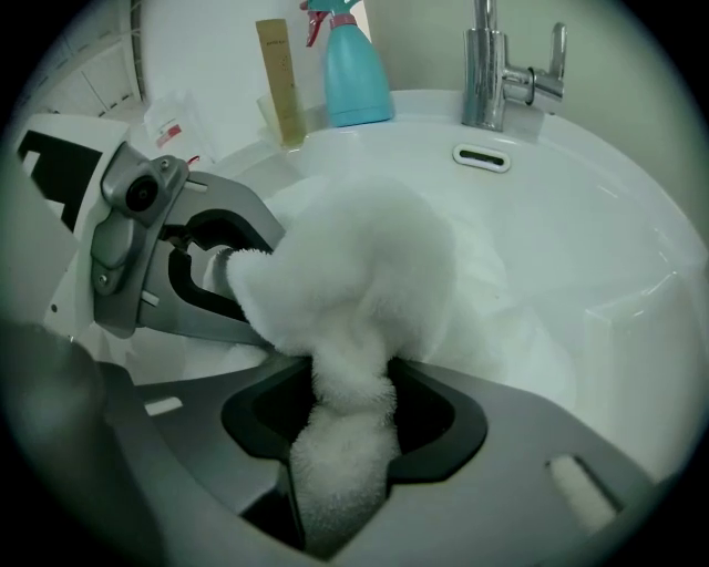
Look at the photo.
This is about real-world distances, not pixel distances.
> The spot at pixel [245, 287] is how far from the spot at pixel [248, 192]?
Close to 6 centimetres.
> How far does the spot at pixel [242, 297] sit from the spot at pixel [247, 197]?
Somewhere around 6 centimetres.
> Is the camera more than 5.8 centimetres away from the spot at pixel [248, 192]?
yes
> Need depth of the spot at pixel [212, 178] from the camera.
Its depth is about 7 centimetres.
